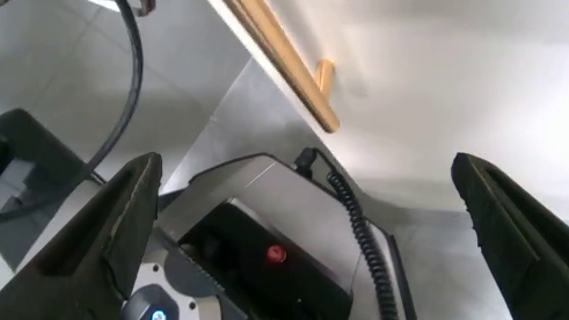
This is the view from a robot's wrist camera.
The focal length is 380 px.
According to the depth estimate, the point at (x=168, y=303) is 0.369 m from the camera.
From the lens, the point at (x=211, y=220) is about 0.602 m away.
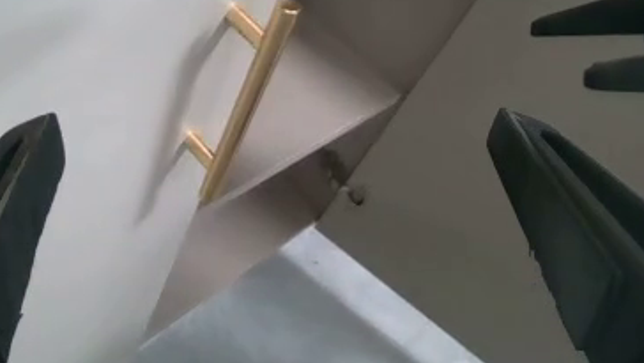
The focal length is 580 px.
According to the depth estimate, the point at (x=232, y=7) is 0.327 m from the camera.
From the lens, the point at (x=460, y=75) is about 0.690 m away.
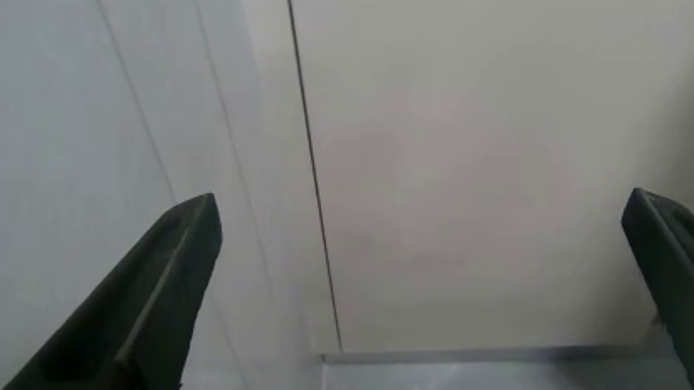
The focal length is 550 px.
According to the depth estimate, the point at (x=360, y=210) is 0.643 m from the camera.
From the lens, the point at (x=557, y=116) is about 0.553 m away.
